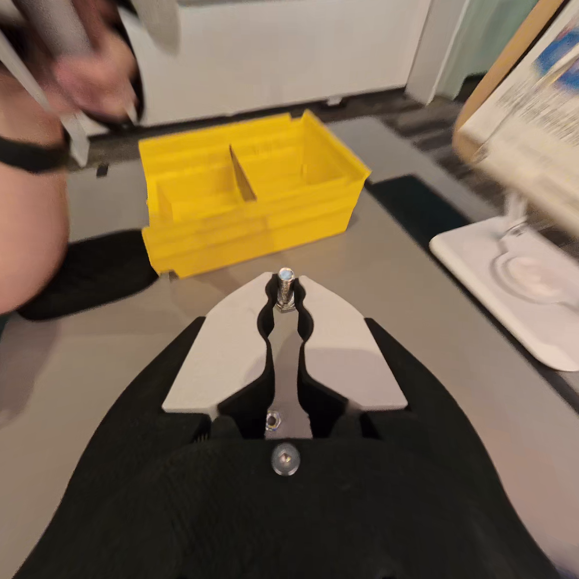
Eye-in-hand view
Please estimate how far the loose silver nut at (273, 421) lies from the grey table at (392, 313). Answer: approx. 7.6 inches
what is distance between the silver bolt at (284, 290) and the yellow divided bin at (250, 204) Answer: approx. 7.0 inches
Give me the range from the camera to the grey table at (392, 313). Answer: approx. 12.3 inches
